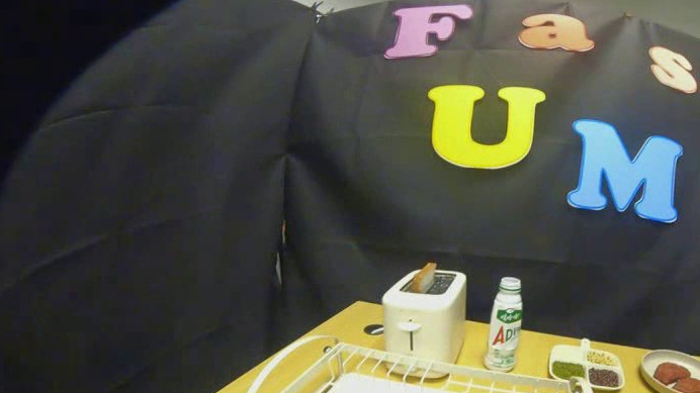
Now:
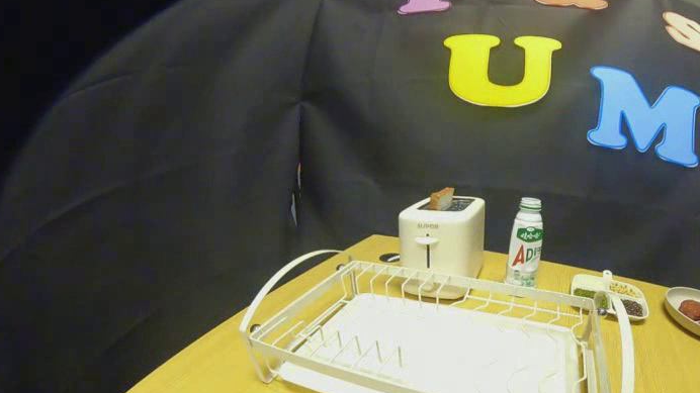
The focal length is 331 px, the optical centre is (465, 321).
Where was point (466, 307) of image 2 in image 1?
[449, 390]
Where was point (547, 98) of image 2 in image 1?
[529, 158]
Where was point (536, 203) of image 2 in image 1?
[515, 284]
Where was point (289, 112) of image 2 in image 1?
[275, 167]
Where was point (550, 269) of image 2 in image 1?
[530, 340]
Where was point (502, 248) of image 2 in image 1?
[483, 319]
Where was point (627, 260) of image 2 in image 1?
[606, 322]
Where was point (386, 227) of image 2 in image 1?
[370, 293]
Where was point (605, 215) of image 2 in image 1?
[583, 278]
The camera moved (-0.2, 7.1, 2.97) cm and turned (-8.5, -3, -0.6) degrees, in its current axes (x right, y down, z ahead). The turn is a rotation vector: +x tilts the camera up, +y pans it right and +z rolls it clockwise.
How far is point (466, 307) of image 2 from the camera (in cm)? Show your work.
Same point in image 1: (449, 390)
Lens distortion: too large to triangulate
Depth ≈ 54.0 cm
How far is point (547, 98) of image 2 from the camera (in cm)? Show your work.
Same point in image 1: (529, 158)
Lens distortion: too large to triangulate
Depth ≈ 68.0 cm
